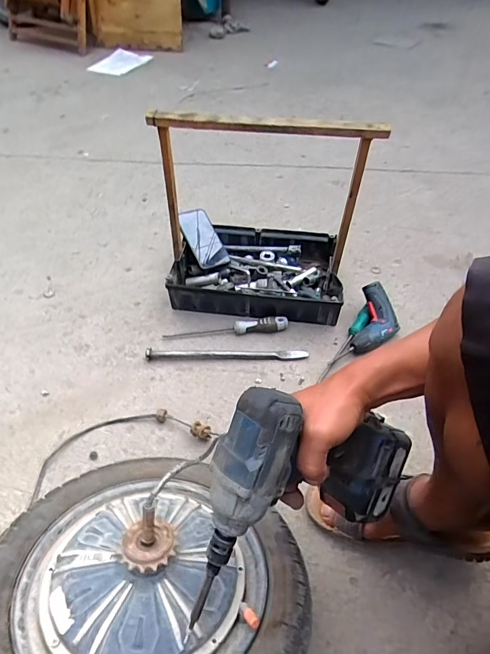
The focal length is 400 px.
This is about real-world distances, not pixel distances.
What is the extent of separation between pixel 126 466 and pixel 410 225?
0.91 meters

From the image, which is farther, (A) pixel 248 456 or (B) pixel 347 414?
(B) pixel 347 414

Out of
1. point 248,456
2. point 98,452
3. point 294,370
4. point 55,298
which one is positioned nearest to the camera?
point 248,456

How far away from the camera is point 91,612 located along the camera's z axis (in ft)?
1.28

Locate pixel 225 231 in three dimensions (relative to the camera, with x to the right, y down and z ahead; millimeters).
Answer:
(-47, -224, 938)

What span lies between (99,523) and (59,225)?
0.81 meters

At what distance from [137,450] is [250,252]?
0.51 meters

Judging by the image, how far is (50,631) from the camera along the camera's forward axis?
0.39 meters

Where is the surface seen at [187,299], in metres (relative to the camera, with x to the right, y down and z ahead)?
(-0.122, -0.059, 0.852)

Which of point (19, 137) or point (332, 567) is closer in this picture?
point (332, 567)

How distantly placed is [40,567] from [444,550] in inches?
20.03

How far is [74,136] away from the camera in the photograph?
1.24m

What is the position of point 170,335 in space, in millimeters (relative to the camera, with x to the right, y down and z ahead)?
(-156, 18, 833)

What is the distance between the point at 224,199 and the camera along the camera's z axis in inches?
44.53

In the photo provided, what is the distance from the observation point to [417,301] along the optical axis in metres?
0.90

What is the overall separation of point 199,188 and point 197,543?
3.068 ft

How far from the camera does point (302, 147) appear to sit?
3.904 feet

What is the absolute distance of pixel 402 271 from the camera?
0.96 m

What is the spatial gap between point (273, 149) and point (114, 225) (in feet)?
1.74

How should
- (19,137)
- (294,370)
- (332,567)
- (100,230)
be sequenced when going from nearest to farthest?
(332,567)
(294,370)
(100,230)
(19,137)

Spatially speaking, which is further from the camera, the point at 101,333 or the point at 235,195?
the point at 235,195

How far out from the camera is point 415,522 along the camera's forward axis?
52.5 cm

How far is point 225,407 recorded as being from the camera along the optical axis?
74.6cm
